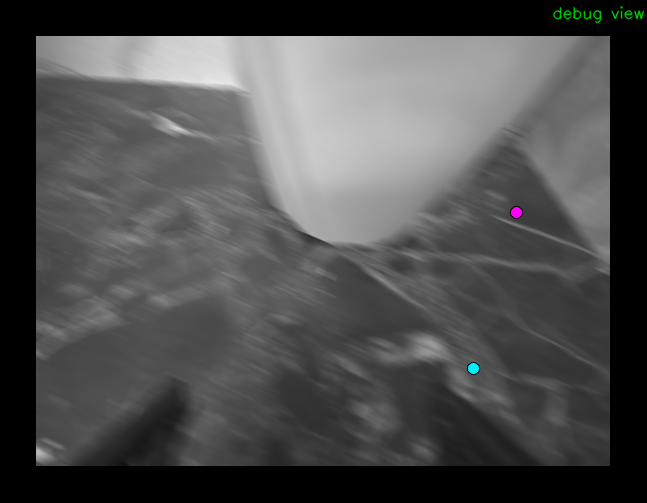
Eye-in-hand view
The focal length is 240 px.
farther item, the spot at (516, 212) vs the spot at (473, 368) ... the spot at (516, 212)
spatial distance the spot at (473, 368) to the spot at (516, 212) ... 0.170 m
